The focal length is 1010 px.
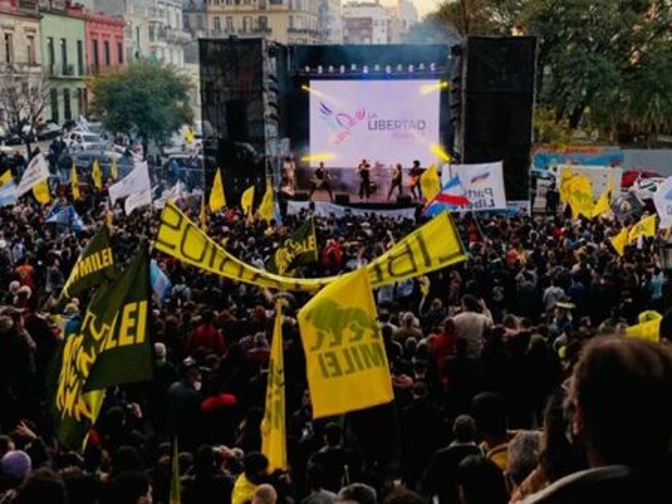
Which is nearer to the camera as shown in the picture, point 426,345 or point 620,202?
point 426,345

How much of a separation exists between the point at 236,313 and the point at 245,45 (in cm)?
1735

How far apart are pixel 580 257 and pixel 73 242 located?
7825mm

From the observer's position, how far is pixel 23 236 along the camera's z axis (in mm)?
17324

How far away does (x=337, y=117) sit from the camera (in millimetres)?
29203

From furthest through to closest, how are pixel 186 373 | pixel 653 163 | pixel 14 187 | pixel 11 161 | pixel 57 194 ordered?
pixel 653 163, pixel 11 161, pixel 57 194, pixel 14 187, pixel 186 373

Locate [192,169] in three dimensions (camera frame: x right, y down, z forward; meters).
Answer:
(-5.05, -2.92, 35.67)

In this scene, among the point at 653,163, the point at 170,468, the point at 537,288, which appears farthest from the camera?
the point at 653,163

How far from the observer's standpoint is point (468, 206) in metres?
19.0

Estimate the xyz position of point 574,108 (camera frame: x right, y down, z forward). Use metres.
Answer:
(10.51, -6.34, 44.63)

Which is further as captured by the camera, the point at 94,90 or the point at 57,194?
the point at 94,90

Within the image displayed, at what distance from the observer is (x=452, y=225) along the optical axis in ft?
25.1

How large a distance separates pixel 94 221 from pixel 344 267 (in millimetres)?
7446

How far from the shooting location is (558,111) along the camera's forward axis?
45.2 meters

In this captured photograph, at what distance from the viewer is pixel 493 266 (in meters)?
13.9

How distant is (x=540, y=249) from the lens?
1568 centimetres

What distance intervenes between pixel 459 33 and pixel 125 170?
2343cm

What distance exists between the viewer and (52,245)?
16374mm

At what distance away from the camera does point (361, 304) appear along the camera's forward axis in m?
6.54

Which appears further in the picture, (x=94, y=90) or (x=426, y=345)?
(x=94, y=90)

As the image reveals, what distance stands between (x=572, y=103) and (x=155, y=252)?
31737 mm

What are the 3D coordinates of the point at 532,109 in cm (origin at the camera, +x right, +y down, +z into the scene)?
(520, -377, 2678)

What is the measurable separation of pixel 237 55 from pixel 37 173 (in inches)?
365
